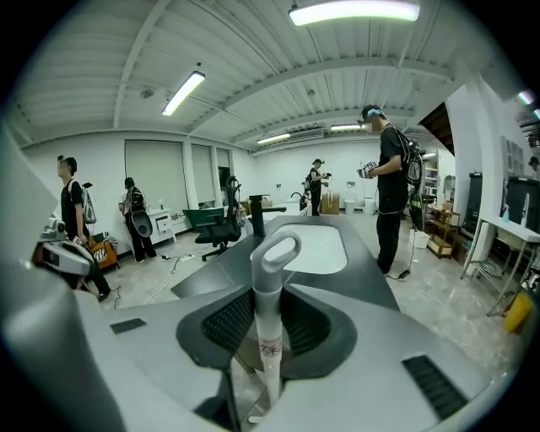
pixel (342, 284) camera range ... 9.5 in
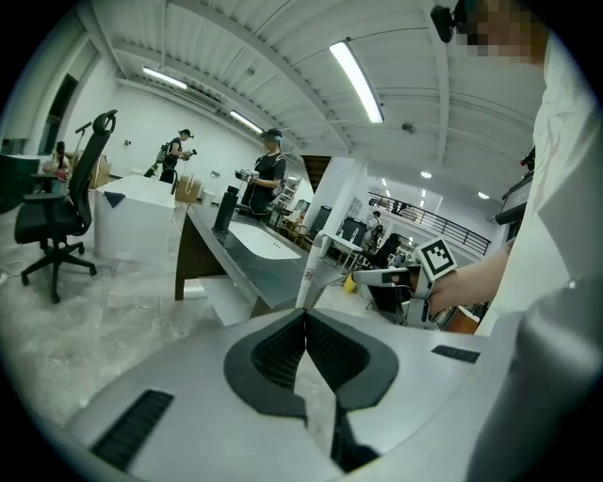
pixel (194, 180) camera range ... 119.6 in
